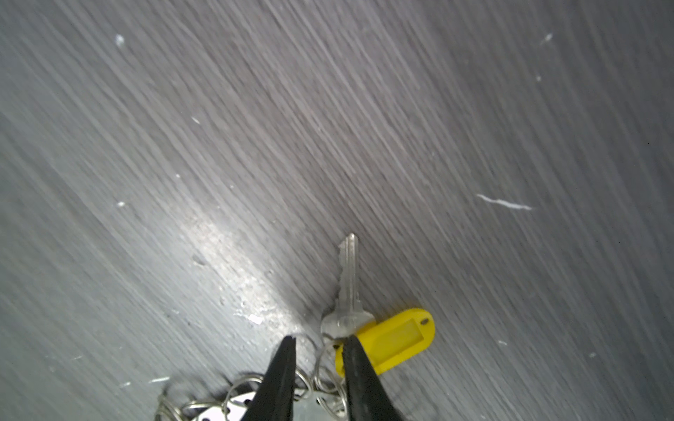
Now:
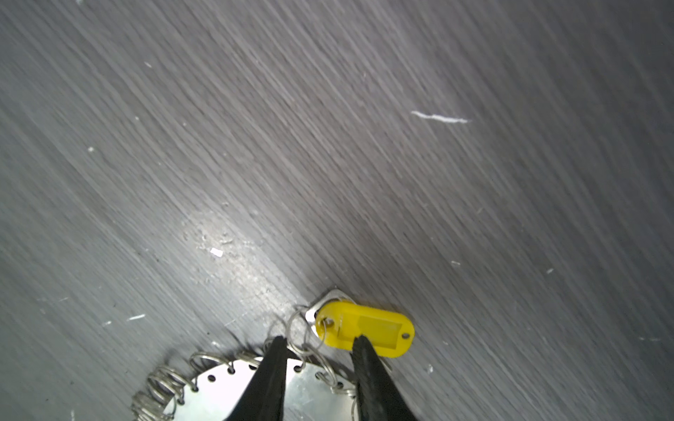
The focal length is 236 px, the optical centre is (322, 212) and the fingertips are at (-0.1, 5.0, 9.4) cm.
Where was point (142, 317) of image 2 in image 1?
[166, 380]
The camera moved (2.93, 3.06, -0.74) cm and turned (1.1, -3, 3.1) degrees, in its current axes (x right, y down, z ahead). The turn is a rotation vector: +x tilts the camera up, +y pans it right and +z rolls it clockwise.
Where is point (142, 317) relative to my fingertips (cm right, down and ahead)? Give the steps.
Same point in image 1: (166, 380)
Lens distortion: small
Without the rotation = (166, 380) rotated by (-1.1, 3, -3.1) degrees = (190, 389)
Shift in y = 389 - 317 = 72 px
Pixels from centre = 389 - 212 = 177 px
Depth = (focal length * move down - pixels from centre * move ahead) / shift = (236 * 3.06 - 177 * (-0.74)) / 72 = (722.16 - (-130.98)) / 72 = 853.14 / 72 = 11.8 cm
Right of the camera: about -9.0 cm
Down from the camera: about 4.9 cm
Offset = (right, down, depth) - fingertips = (-9.0, 4.9, 11.8) - (-0.1, 5.0, 9.4) = (-8.9, -0.1, 2.4) cm
Between the fingers? no
